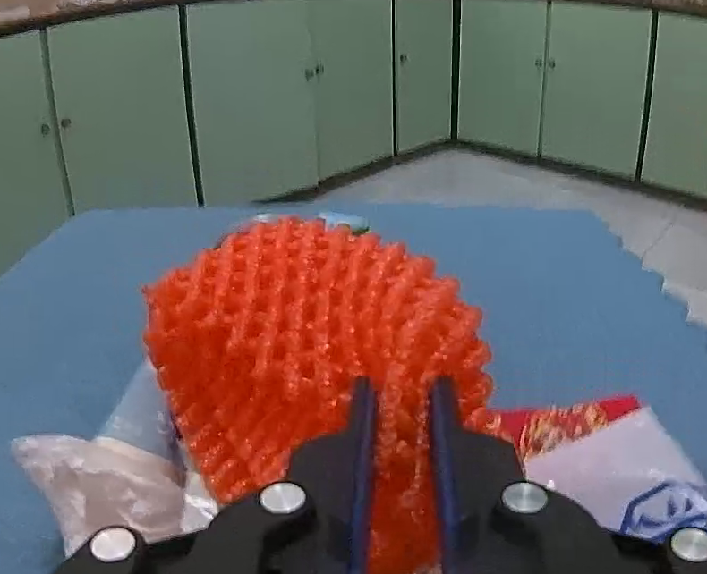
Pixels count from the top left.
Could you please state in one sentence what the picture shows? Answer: The picture shows a gripper positioned at an orange-red foam mesh item, which is surrounded by packaging on a blue surface in a room with green cabinets.
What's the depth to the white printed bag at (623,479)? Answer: 0.159 meters
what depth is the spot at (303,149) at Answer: 1.931 meters
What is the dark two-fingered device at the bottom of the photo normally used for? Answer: It is normally used for grasping and picking up objects.
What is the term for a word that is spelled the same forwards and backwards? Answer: Such a word is called a palindrome.
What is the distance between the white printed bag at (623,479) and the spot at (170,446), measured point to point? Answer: 0.170 meters
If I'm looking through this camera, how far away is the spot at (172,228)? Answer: 0.508 meters
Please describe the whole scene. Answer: An orange-red foam mesh item stands on a blue surface, with the dark fingers of a gripper in front of it. A crumpled whitish wrapping lies to its left, and a red and white packet with a blue printed design lies to its right. Pale green cabinets and a light-coloured floor are visible in the background.
